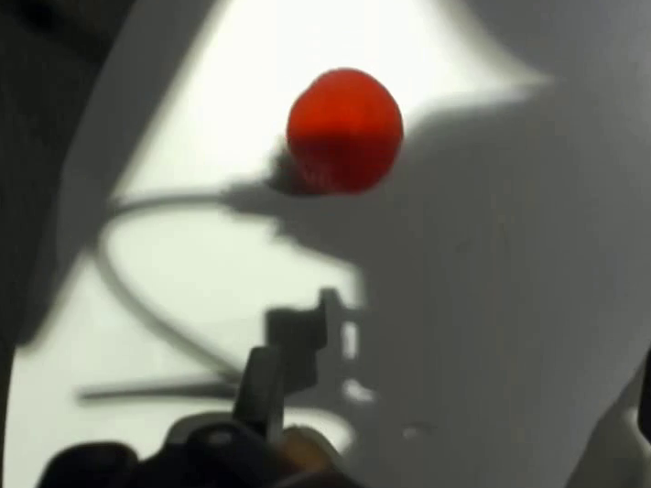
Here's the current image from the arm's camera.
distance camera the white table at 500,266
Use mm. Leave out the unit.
286
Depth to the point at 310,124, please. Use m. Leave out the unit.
0.237
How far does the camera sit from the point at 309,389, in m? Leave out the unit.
0.301
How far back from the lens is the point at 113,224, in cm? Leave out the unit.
28.9
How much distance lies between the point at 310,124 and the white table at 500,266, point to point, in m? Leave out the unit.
0.107
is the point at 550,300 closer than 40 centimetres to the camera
yes
